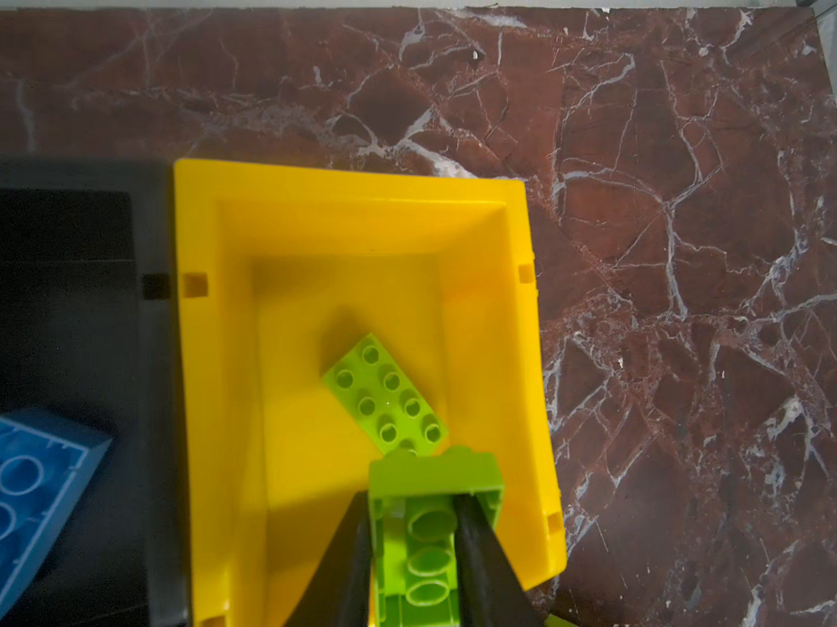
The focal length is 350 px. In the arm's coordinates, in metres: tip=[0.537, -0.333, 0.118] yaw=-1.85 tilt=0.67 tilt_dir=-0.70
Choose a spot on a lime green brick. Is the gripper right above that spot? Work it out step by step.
Lime green brick: pixel (376, 393)
Spot straight below the gripper: (414, 510)
Error right in the image ~ 0.005 m, ignoring height (the point only appears left of the landing spot because of the viewpoint)
Error up in the image ~ 0.024 m
Image right, in the arm's axes = (cos(yaw), sin(yaw)) = (cos(-1.85), sin(-1.85)) = (-0.276, -0.961)
Image up, in the arm's axes = (-sin(yaw), cos(yaw)) = (0.961, -0.276)
Move = error right * image right + error up * image up = 0.005 * (-0.276, -0.961) + 0.024 * (0.961, -0.276) = (0.022, -0.011) m
New position = tip + move = (0.537, -0.333) + (0.022, -0.011) = (0.559, -0.344) m
Length of the move = sqrt(0.022**2 + (-0.011)**2) = 0.025 m
Lined up (within 0.02 m)? 0.025 >= 0.02, so no
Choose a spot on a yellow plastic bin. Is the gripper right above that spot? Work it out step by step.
Yellow plastic bin: pixel (317, 257)
Spot straight below the gripper: (414, 510)
Error right in the image ~ -0.024 m
Error up in the image ~ 0.088 m
Image right, in the arm's axes = (cos(yaw), sin(yaw)) = (cos(-1.85), sin(-1.85)) = (-0.276, -0.961)
Image up, in the arm's axes = (-sin(yaw), cos(yaw)) = (0.961, -0.276)
Move = error right * image right + error up * image up = -0.024 * (-0.276, -0.961) + 0.088 * (0.961, -0.276) = (0.091, -0.001) m
New position = tip + move = (0.537, -0.333) + (0.091, -0.001) = (0.628, -0.334) m
Length of the move = sqrt(0.091**2 + (-0.001)**2) = 0.091 m
Lined up (within 0.02 m)? 0.091 >= 0.02, so no
